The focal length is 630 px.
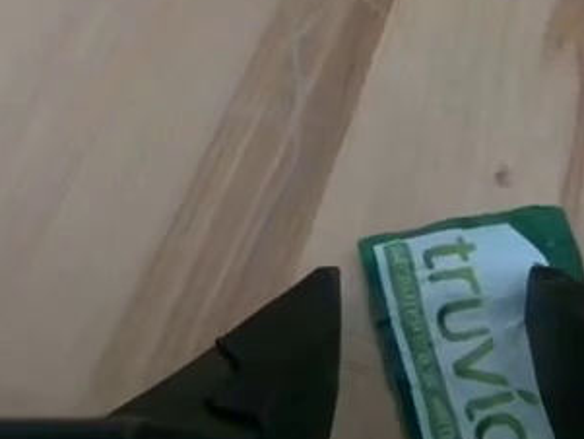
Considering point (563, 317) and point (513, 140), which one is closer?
point (563, 317)

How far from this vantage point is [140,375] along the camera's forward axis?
111 millimetres

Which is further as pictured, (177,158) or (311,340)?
(177,158)

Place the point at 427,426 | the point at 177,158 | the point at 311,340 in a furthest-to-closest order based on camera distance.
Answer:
the point at 177,158 > the point at 427,426 > the point at 311,340

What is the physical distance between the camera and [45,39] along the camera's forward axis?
0.440 feet

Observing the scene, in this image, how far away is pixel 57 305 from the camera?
0.386 ft

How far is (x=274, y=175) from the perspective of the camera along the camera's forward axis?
0.120 m

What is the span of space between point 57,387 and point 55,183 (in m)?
0.037

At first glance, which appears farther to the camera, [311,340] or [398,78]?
[398,78]

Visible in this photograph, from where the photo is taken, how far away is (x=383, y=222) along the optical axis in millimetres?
115

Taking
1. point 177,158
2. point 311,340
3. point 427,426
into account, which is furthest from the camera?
point 177,158

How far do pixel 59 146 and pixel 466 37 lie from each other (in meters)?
0.085

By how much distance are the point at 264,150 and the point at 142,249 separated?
29 mm

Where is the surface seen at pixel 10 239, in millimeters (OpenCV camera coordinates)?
(-51, 3, 122)

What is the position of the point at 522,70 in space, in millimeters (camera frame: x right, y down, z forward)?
(48, -31, 124)

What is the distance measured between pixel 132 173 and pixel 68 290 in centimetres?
2.4

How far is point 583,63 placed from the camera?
0.405 feet

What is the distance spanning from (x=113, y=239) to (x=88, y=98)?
0.030 metres

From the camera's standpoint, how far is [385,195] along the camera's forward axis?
0.117m

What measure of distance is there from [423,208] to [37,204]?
0.072m

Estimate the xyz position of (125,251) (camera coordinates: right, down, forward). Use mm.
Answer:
(-30, 6, 119)

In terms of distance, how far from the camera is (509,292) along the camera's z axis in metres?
0.108

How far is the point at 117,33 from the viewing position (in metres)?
0.133
